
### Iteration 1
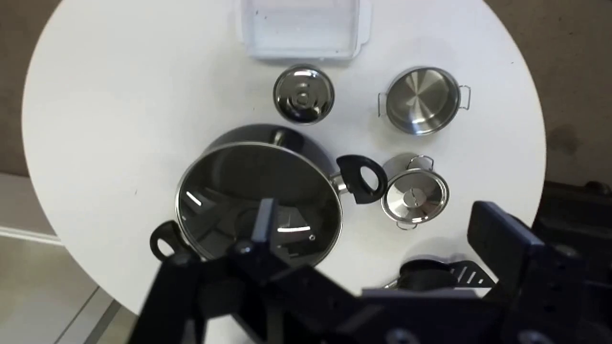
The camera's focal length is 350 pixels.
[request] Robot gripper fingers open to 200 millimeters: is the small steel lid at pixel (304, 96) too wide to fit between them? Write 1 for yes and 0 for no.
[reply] 0
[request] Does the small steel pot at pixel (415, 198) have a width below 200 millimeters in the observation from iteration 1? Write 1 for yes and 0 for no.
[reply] 1

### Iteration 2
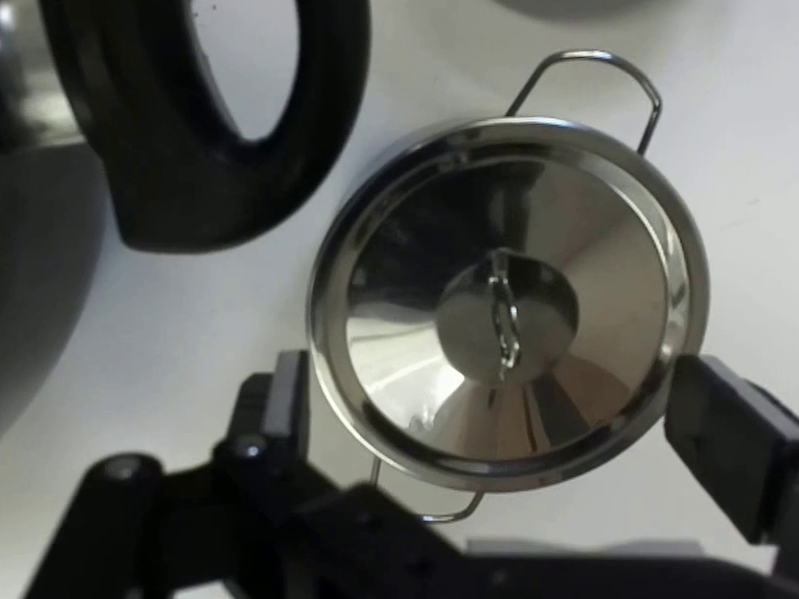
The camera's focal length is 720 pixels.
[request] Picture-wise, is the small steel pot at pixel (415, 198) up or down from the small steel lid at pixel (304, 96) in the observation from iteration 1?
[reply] Down
